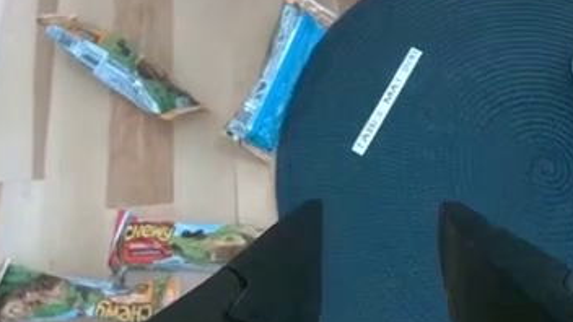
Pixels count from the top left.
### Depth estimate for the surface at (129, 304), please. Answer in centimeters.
33.4

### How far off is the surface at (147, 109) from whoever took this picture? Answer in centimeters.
38.0

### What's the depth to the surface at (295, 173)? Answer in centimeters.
37.8

